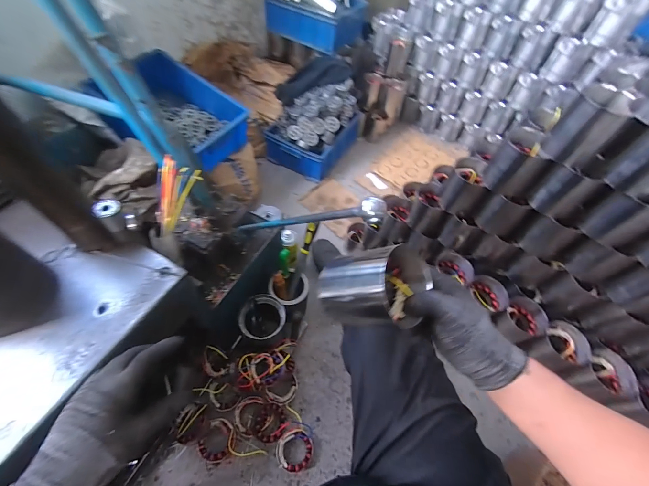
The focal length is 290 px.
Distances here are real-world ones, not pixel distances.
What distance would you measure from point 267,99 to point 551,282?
1324mm

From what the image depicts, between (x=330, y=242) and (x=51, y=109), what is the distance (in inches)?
35.20

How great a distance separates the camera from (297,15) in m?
1.278

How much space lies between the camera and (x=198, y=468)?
0.696 m

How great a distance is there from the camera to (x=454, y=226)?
2.390 ft

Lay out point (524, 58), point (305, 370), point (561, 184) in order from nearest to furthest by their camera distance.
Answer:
point (561, 184) → point (305, 370) → point (524, 58)

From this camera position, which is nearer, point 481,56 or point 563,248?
point 563,248

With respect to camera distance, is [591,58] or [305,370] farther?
[591,58]

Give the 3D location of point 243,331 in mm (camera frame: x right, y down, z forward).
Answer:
(-204, 224, 737)

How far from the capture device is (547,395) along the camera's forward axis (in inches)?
11.81

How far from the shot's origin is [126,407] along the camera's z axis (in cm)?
30.0

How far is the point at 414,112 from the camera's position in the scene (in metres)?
1.579

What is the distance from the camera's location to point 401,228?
857 millimetres

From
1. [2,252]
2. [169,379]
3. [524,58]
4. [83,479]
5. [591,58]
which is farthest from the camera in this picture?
[524,58]

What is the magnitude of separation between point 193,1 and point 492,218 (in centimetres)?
134.7

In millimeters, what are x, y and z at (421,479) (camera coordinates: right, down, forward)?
(134, 326, 401)

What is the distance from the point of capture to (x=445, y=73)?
134.3 centimetres

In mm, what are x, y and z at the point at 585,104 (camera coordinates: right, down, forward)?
(416, -220, 463)

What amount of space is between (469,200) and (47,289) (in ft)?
2.669

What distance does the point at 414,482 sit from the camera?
15.88 inches

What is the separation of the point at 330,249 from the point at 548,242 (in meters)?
0.639

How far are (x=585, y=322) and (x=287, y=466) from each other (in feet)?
2.533

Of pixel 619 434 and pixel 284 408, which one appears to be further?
pixel 284 408
